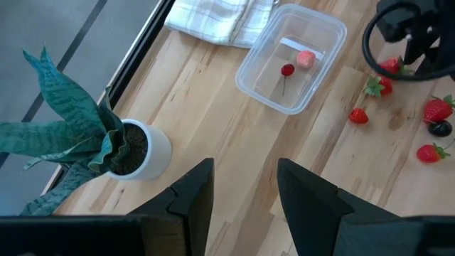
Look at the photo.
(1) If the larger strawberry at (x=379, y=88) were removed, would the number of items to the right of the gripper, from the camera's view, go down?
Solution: Yes
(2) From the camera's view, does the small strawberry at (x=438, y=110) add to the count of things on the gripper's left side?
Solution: No
